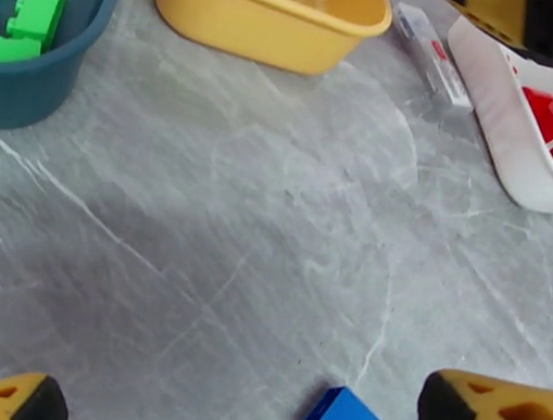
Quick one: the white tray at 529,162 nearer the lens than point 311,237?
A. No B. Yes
A. No
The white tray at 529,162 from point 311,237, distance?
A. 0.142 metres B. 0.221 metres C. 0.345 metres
B. 0.221 metres
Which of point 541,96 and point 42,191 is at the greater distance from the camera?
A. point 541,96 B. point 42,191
A. point 541,96
